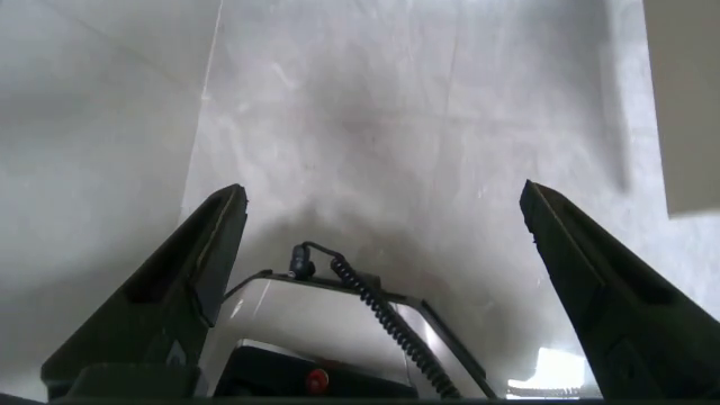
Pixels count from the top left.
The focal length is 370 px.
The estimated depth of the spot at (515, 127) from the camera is 662mm.
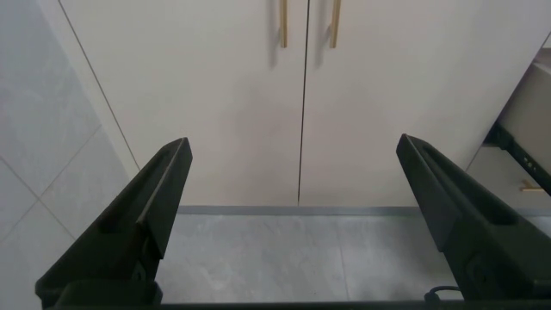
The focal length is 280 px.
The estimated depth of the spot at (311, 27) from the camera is 485mm.
